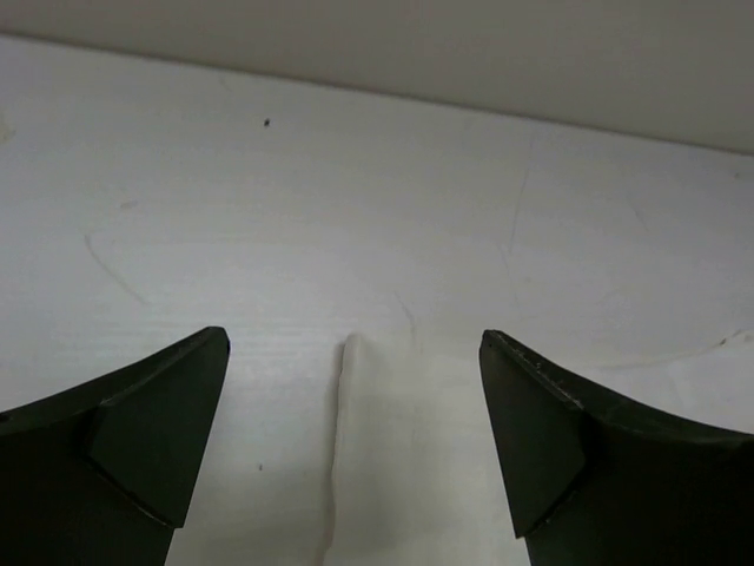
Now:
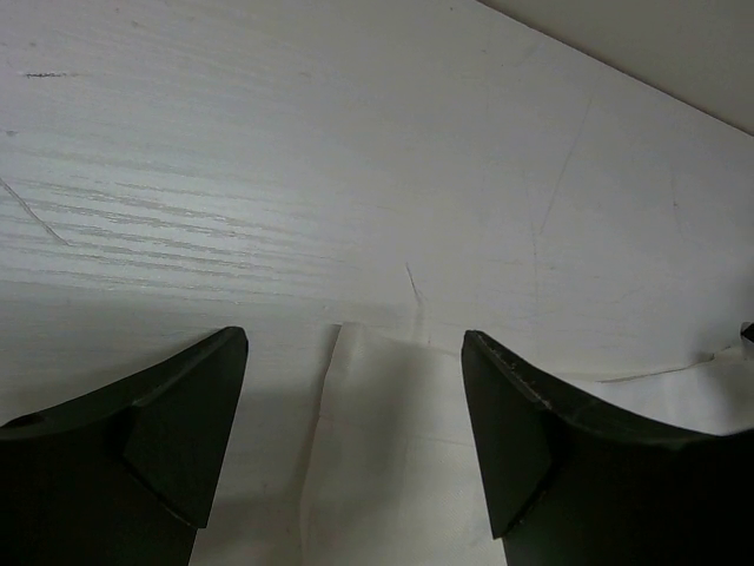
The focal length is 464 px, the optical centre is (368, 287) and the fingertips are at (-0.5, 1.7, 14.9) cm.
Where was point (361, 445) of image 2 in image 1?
[375, 437]
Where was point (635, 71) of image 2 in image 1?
[576, 120]
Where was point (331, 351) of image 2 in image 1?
[340, 364]
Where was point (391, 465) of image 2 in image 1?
[405, 452]
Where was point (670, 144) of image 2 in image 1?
[621, 170]
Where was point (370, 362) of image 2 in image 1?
[377, 368]
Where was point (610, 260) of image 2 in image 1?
[583, 268]
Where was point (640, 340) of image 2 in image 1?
[632, 332]
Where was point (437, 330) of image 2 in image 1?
[431, 340]
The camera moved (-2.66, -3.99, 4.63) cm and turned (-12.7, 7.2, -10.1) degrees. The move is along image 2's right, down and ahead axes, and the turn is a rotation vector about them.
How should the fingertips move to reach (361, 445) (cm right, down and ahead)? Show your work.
Match in image 1: (375, 437)
Lens distortion: small
Without the rotation = (375, 437) rotated by (12.7, -7.2, 10.1) degrees = (301, 324)
Parallax in y = 324 - 445 = -121 px
Pixels from centre = 324 - 287 = 37 px
Depth = (focal length * move down - pixels from centre * move ahead) / parallax = (464 * (-3.99) - 37 * 4.63) / (-121) = (-1851.36 - 171.31) / (-121) = -2022.67 / (-121) = 16.7 cm
Right of the camera = (x - centre x) * depth / focal length = (361 - 368) * 16.7 / 464 = -0.3 cm
Down from the camera = (y - centre y) * depth / focal length = (445 - 287) * 16.7 / 464 = 5.7 cm
Offset = (right, down, depth) - fingertips = (-0.3, 5.7, 16.7) - (-0.5, 1.7, 14.9) = (0.2, 4.0, 1.8) cm
Between the fingers? no
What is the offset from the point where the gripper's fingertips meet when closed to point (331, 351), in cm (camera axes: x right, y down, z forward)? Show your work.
Match in image 1: (340, 364)
Lens distortion: small
Without the rotation = (340, 364) rotated by (12.7, -7.2, 10.1) degrees = (277, 250)
Parallax in y = 250 - 351 = -101 px
Pixels from centre = 250 - 287 = -37 px
Depth = (focal length * move down - pixels from centre * move ahead) / parallax = (464 * (-3.99) - (-37) * 4.63) / (-101) = (-1851.36 - (-171.31)) / (-101) = -1680.05 / (-101) = 16.6 cm
Right of the camera = (x - centre x) * depth / focal length = (331 - 368) * 16.6 / 464 = -1.3 cm
Down from the camera = (y - centre y) * depth / focal length = (351 - 287) * 16.6 / 464 = 2.3 cm
Offset = (right, down, depth) - fingertips = (-1.3, 2.3, 16.6) - (-0.5, 1.7, 14.9) = (-0.8, 0.6, 1.7) cm
Between the fingers? maybe
